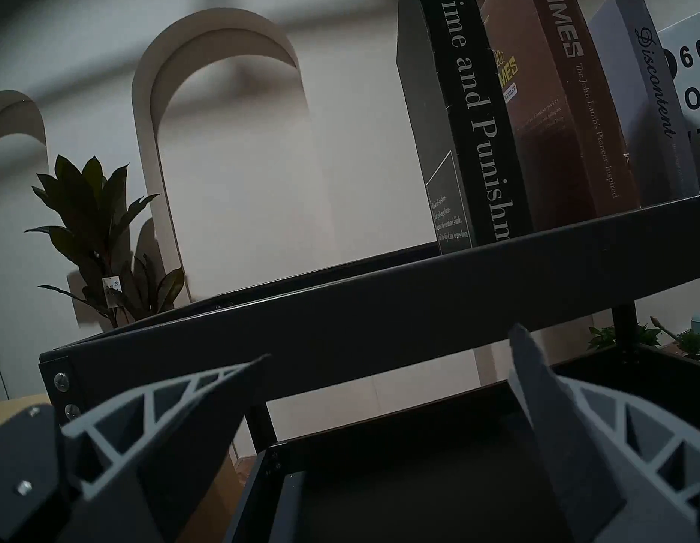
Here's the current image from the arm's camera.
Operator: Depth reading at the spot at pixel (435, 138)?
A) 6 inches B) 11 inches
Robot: B
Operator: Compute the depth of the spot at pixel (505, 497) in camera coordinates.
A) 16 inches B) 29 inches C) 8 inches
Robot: A
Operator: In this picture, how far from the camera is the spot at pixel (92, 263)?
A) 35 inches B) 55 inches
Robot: B
